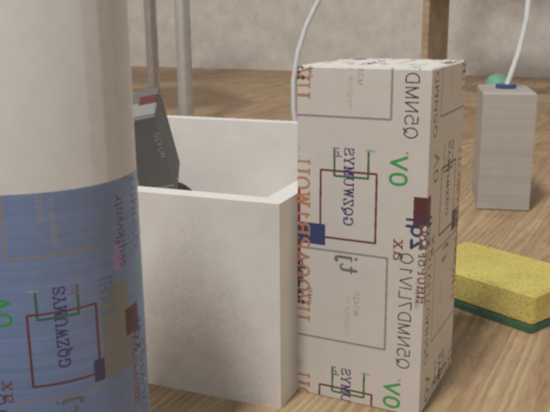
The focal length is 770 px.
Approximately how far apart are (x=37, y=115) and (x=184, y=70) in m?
1.160

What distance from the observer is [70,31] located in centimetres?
27.3

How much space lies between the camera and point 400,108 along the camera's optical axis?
1.273 ft

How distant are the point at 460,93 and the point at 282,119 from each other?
46.93 inches

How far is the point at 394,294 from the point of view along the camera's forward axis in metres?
0.413

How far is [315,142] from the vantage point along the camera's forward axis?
41.3cm

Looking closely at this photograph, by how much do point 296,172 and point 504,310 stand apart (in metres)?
0.243

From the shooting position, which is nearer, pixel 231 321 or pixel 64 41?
pixel 64 41

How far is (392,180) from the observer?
1.308ft

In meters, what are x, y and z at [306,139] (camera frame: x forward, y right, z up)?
(0.415, 0.017, 0.036)

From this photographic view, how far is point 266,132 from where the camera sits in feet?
2.338

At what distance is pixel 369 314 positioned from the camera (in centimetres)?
42.2

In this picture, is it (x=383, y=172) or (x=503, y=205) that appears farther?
(x=503, y=205)

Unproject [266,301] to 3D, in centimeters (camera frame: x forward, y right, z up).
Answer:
(42.1, -0.5, -5.3)

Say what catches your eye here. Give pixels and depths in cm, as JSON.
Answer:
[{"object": "box", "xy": [377, 226], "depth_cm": 40.8}, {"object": "sponge", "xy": [502, 287], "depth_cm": 54.2}]

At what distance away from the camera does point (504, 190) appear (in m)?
0.853

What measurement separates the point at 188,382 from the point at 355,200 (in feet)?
0.492
